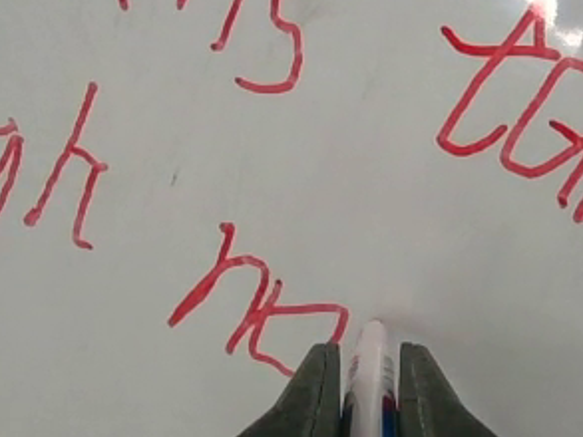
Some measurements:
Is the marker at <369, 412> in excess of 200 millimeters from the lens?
nope
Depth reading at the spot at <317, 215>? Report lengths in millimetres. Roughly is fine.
208 millimeters
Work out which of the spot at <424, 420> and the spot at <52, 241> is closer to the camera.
the spot at <424, 420>
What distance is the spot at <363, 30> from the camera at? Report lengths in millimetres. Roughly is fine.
192 millimeters
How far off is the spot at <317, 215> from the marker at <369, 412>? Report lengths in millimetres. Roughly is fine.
92 millimeters
